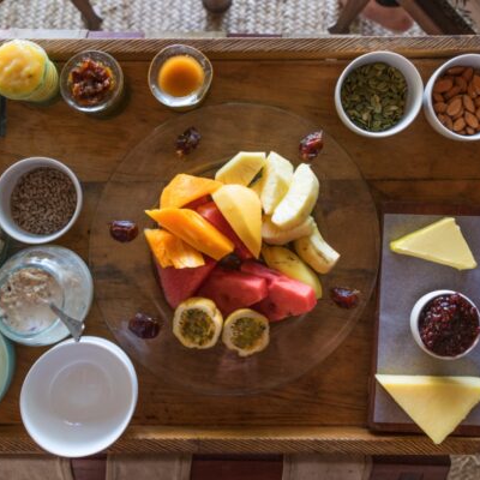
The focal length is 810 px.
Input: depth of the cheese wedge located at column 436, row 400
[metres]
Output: 0.770 m, roughly.
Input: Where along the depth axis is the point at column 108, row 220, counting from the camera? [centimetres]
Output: Close to 80.6 cm.
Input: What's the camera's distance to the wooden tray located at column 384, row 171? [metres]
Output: 0.810 m or so.
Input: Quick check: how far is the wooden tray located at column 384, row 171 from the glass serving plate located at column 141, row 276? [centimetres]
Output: Best guess: 26.5 cm.
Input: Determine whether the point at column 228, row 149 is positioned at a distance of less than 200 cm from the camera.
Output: Yes
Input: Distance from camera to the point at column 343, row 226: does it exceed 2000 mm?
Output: No
